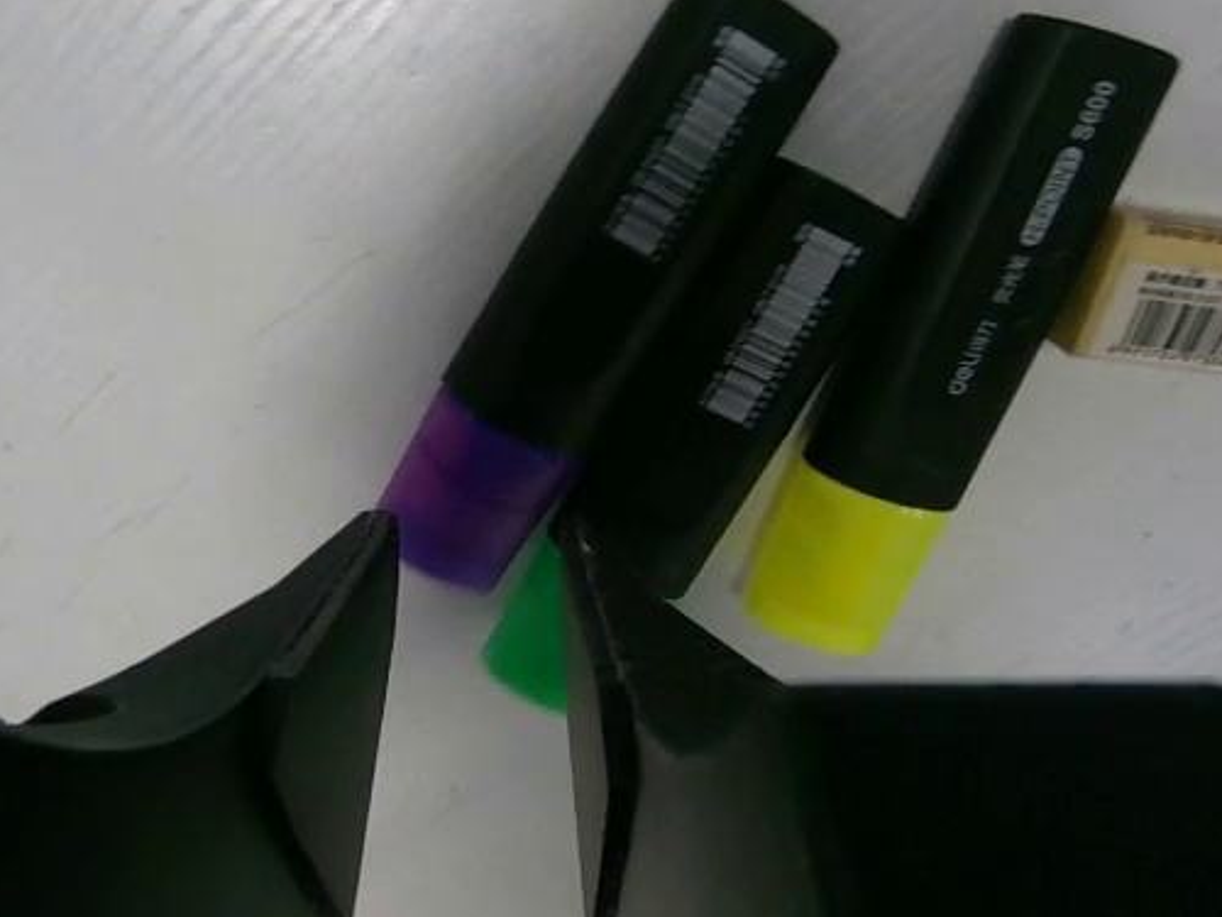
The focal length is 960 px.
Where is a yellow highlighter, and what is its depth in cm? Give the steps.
Location: (1013, 201)
Edge pixels: (804, 642), (1096, 31)
Span in the image = √((1096 − 804)² + (642 − 31)²) = 677 px
Real span ≈ 10.4 cm
Depth = focal length × real span ÷ span in the image = 960 × 10.4 ÷ 677 = 14.7 cm
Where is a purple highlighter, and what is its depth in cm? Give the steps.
Location: (692, 125)
Edge pixels: (525, 238), (660, 322)
Span in the image = √((660 − 525)² + (322 − 238)²) = 159 px
Real span ≈ 2.4 cm
Depth = focal length × real span ÷ span in the image = 960 × 2.4 ÷ 159 = 14.5 cm
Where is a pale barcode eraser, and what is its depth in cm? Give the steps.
Location: (1176, 292)
Edge pixels: (1175, 365), (1194, 219)
Span in the image = √((1194 − 1175)² + (365 − 219)²) = 147 px
Real span ≈ 2.2 cm
Depth = focal length × real span ÷ span in the image = 960 × 2.2 ÷ 147 = 14.4 cm
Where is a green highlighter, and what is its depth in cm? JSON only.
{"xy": [749, 346], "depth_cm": 14.8}
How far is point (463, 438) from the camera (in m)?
0.155
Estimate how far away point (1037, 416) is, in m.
0.165
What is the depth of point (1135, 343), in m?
0.145
